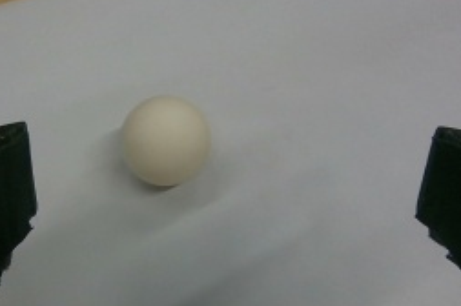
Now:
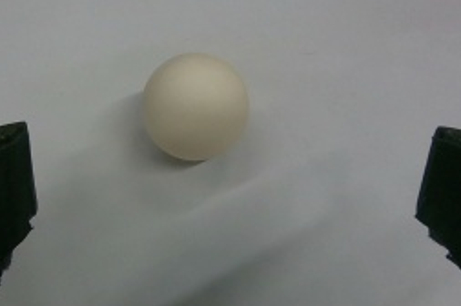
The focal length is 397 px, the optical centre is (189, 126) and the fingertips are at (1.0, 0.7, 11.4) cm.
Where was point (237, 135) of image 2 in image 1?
[203, 162]
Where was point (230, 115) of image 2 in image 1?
[195, 146]
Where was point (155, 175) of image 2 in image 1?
[135, 199]
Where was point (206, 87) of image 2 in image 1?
[172, 123]
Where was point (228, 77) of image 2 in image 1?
[191, 114]
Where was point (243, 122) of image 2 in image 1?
[206, 152]
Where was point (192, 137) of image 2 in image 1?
[163, 165]
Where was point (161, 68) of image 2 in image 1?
[135, 109]
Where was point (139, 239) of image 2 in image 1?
[120, 255]
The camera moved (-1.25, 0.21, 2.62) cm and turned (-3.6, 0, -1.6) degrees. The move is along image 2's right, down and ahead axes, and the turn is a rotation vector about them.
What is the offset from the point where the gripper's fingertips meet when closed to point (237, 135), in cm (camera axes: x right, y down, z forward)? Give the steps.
Same point in image 1: (203, 162)
Lens distortion: small
With the camera's turn undone = (203, 162) rotated by (3.6, 0, 1.6) degrees = (202, 137)
Disparity in x = 202 - 237 = -35 px
Pixels from centre = 202 - 189 = 13 px
Depth = (focal length * move right - pixels from centre * move ahead) / disparity = (397 * (-1.25) - 13 * 2.62) / (-35) = (-496.25 - 34.06) / (-35) = -530.31 / (-35) = 15.2 cm
Right of the camera = (x - centre x) * depth / focal length = (237 - 189) * 15.2 / 397 = 1.8 cm
Down from the camera = (y - centre y) * depth / focal length = (135 - 126) * 15.2 / 397 = 0.3 cm
Offset = (right, down, depth) - fingertips = (1.8, 0.3, 15.2) - (1.0, 0.7, 11.4) = (0.8, -0.4, 3.8) cm
Between the fingers? no
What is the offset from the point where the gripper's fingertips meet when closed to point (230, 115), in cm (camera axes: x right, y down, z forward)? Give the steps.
Same point in image 1: (195, 146)
Lens distortion: small
With the camera's turn undone = (195, 146) rotated by (3.6, 0, 1.6) degrees = (195, 121)
Disparity in x = 195 - 230 = -35 px
Pixels from centre = 195 - 189 = 6 px
Depth = (focal length * move right - pixels from centre * move ahead) / disparity = (397 * (-1.25) - 6 * 2.62) / (-35) = (-496.25 - 15.72) / (-35) = -511.97 / (-35) = 14.6 cm
Right of the camera = (x - centre x) * depth / focal length = (230 - 189) * 14.6 / 397 = 1.5 cm
Down from the camera = (y - centre y) * depth / focal length = (115 - 126) * 14.6 / 397 = -0.4 cm
Offset = (right, down, depth) - fingertips = (1.5, -0.4, 14.6) - (1.0, 0.7, 11.4) = (0.5, -1.1, 3.2) cm
Between the fingers? no
